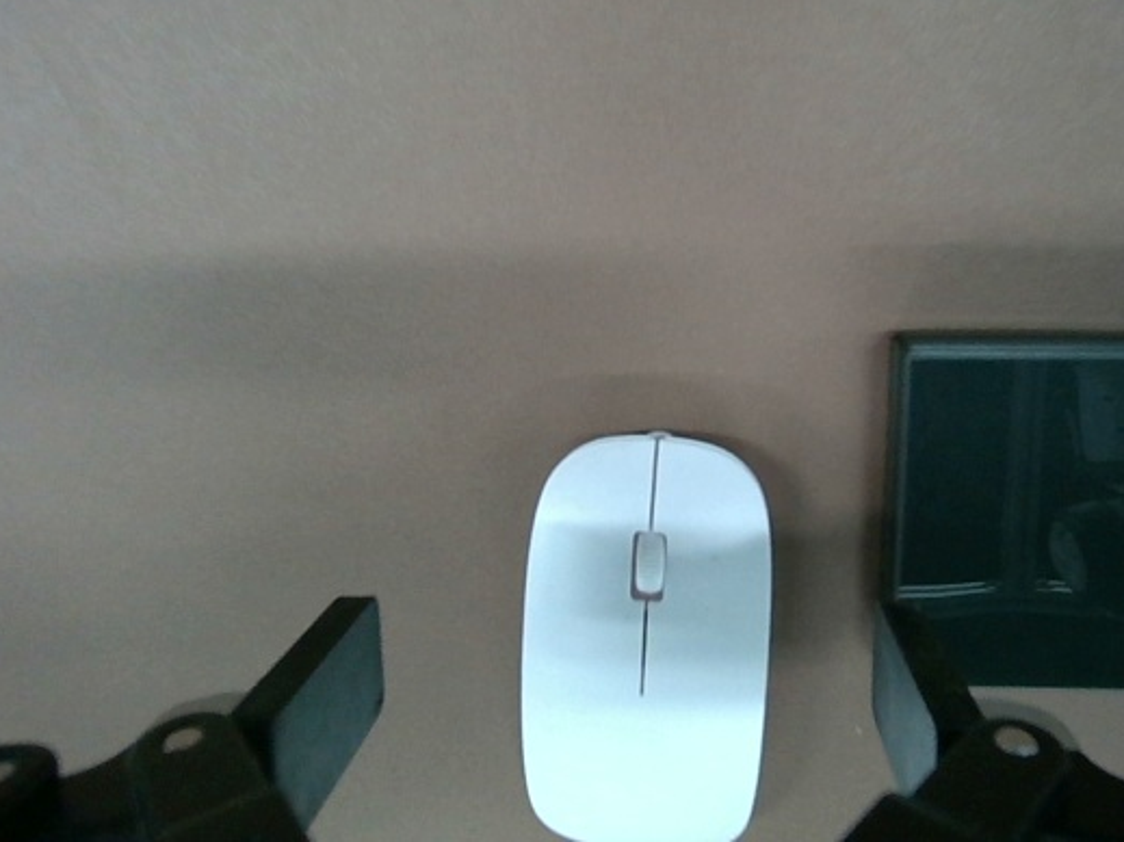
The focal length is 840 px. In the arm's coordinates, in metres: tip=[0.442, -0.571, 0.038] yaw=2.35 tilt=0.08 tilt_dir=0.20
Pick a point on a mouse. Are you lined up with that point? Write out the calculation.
Mouse: at (646, 572)
Going straight down, the gripper lands at: (639, 592)
Offset right in the image ≈ 0.001 m
Offset up in the image ≈ 0.004 m
Image right, in the arm's axes = (cos(yaw), sin(yaw)) = (cos(2.35), sin(2.35)) = (-0.703, 0.711)
Image up, in the arm's axes = (-sin(yaw), cos(yaw)) = (-0.711, -0.703)
Move = offset right × image right + offset up × image up = 0.001 × (-0.703, 0.711) + 0.004 × (-0.711, -0.703) = (-0.004, -0.002) m
Goal = tip + move = (0.442, -0.571) + (-0.004, -0.002) = (0.438, -0.573) m
Distance to move = √((-0.004)² + (-0.002)²) = 0.004 m
Lined up (within 0.02 m)? 0.004 < 0.02, so yes
